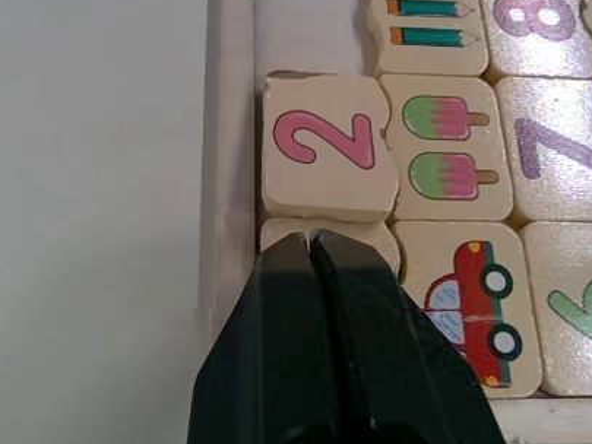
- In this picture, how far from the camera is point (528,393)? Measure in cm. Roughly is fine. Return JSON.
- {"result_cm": 11}
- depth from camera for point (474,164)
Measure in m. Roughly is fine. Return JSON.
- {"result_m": 0.13}
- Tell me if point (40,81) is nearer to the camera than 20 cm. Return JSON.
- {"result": true}
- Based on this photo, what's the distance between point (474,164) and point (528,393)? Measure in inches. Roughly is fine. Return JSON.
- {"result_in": 2}
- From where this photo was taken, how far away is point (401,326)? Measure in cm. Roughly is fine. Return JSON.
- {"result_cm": 7}
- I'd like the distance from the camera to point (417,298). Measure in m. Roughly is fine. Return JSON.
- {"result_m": 0.12}
